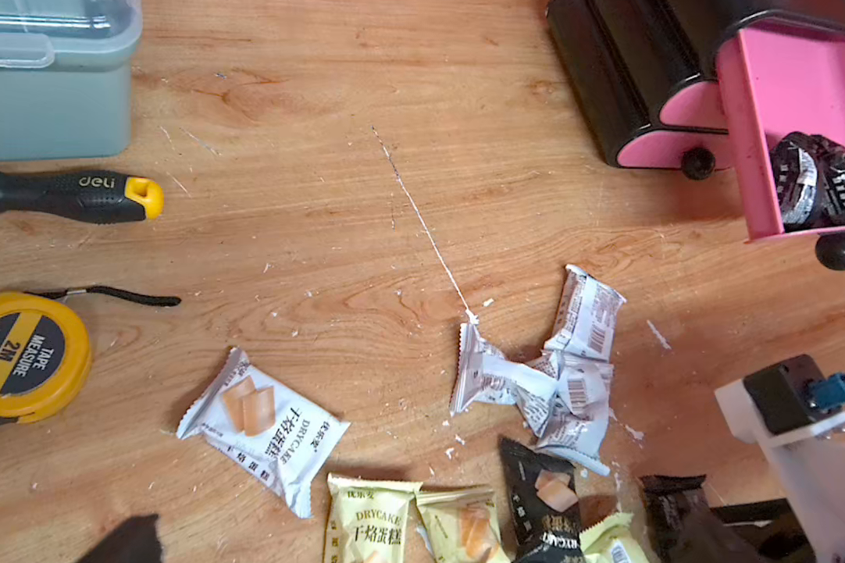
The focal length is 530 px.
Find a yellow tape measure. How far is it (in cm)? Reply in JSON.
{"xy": [11, 375], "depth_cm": 26.0}
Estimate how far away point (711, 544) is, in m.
0.082
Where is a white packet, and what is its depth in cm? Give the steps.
Position in the image: (282, 443)
Edge pixels: (206, 391), (321, 466)
Size in pixels = sqrt((321 - 206)^2 + (466 - 391)^2) = 137 px
Actual size ≈ 7.6 cm
Distance = focal length * actual size / size in pixels = 530 * 7.6 / 137 = 29.4 cm
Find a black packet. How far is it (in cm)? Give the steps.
Position in the image: (823, 183)
Edge pixels: (815, 135), (833, 226)
Size in pixels = sqrt((833 - 815)^2 + (226 - 135)^2) = 93 px
Actual size ≈ 7.0 cm
Distance = focal length * actual size / size in pixels = 530 * 7.0 / 93 = 39.9 cm
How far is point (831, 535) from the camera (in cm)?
26.7
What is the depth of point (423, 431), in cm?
33.7
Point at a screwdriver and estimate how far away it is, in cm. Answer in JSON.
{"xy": [94, 196], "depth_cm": 31.4}
